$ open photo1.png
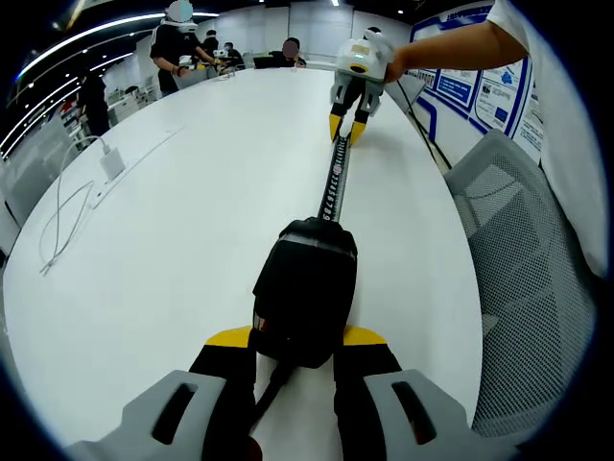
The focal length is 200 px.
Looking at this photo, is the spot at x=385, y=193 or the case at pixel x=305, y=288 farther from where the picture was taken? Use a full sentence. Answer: Depth comparison of the spot at x=385, y=193 and the case at pixel x=305, y=288: the farther is the spot at x=385, y=193.
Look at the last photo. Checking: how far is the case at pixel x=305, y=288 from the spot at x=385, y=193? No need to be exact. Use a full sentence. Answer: A string stretched from the case at pixel x=305, y=288 to the spot at x=385, y=193 would measure 9 inches.
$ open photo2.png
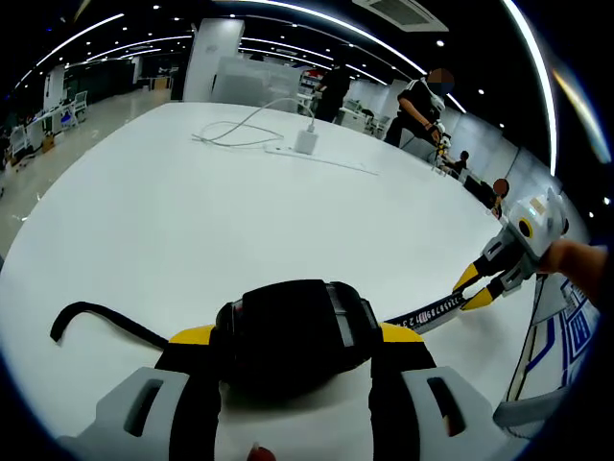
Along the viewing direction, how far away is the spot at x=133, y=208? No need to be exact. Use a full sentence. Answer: Relative to the camera, the spot at x=133, y=208 sits at a depth of 7 inches.
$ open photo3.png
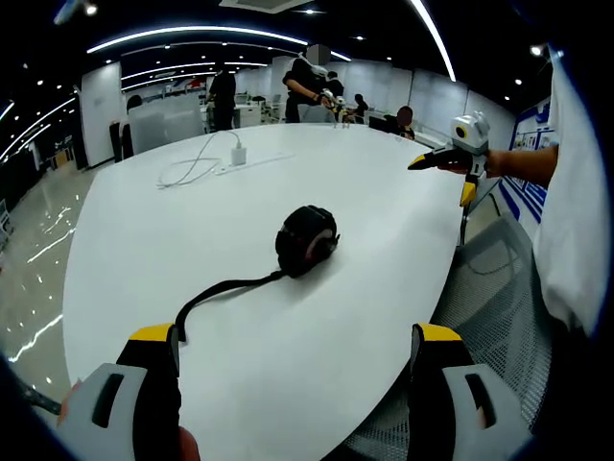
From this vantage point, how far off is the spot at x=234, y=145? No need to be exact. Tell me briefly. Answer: The depth at the spot at x=234, y=145 is 30 inches.
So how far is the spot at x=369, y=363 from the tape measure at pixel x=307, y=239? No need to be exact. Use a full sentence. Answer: The Euclidean distance from the spot at x=369, y=363 to the tape measure at pixel x=307, y=239 measures 6 inches.
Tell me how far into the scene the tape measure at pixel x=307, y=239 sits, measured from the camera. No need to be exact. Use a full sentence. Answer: Relative to the camera, the tape measure at pixel x=307, y=239 sits at a depth of 9 inches.
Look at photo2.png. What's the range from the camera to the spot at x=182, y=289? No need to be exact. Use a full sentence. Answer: The spot at x=182, y=289 lies at roughly 6 inches from the camera.
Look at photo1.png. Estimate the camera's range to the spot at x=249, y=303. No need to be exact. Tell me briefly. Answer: The spot at x=249, y=303 sits 6 inches from the camera.
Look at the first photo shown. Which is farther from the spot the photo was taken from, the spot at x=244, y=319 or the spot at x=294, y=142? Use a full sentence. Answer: As for the spot at x=244, y=319 and the spot at x=294, y=142, the farther away is the spot at x=294, y=142.
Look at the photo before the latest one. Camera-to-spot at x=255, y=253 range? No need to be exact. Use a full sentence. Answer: The distance from the camera to the spot at x=255, y=253 is 8 inches.
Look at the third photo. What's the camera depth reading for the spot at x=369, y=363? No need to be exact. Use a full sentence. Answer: In camera coordinates, the spot at x=369, y=363 has a depth of 7 inches.
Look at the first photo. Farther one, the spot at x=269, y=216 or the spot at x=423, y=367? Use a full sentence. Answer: Of the spot at x=269, y=216 and the spot at x=423, y=367, the more remote from the camera is the spot at x=269, y=216.
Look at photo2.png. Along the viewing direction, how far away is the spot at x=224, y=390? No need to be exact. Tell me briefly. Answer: The depth of the spot at x=224, y=390 is 4 inches.
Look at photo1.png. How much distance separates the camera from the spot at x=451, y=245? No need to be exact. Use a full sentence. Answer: The camera is separated from the spot at x=451, y=245 by 8 inches.
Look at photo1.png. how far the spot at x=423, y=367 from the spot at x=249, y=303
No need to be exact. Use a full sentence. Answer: The spot at x=249, y=303 lies at a distance from the spot at x=423, y=367 of about 6 inches.
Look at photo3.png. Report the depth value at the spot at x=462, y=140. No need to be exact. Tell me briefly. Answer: The spot at x=462, y=140 sits 10 inches from the camera.
